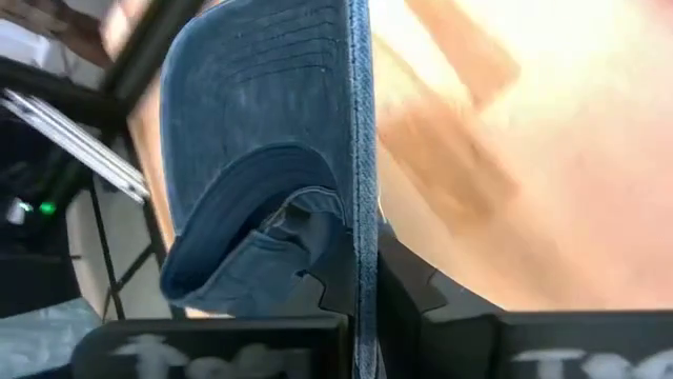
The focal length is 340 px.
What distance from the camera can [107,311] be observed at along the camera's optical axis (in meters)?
2.01

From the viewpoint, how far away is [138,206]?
0.38m

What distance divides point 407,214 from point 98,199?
263.3 cm

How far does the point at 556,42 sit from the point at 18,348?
2.39 metres

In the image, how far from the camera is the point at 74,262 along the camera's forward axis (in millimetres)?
2286

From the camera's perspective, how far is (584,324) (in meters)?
0.04

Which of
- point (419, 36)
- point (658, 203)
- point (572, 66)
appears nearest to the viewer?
point (658, 203)

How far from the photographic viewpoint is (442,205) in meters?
0.19

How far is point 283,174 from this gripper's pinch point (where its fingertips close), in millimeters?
91

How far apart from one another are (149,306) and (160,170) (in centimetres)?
172.3

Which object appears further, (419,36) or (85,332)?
(85,332)

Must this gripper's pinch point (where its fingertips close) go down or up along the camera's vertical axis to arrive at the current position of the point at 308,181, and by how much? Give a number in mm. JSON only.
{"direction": "up", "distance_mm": 23}

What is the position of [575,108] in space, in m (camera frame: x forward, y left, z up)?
(0.162, -0.115, 0.038)

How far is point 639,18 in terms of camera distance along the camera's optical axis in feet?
0.50

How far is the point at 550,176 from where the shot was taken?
6.47 inches

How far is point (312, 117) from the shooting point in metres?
0.17

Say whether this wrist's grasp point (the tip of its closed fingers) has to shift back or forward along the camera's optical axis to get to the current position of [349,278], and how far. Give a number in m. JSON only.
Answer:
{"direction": "back", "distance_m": 0.038}

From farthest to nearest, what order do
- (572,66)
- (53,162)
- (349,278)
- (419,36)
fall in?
(53,162) > (419,36) > (572,66) > (349,278)

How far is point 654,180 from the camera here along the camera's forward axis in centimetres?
14.4

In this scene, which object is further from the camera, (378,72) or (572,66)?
(378,72)

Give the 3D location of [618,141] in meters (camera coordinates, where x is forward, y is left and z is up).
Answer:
(0.152, -0.127, 0.021)

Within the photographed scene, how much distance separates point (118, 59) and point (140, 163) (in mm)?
136

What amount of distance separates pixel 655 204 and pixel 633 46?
0.235ft

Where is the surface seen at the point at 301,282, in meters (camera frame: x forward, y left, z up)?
(0.070, 0.007, -0.019)

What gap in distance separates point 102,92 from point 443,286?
1.502 feet

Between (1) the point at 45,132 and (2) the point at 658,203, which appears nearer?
(2) the point at 658,203

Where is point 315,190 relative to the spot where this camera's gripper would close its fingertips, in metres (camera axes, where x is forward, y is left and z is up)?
(0.073, 0.021, 0.018)
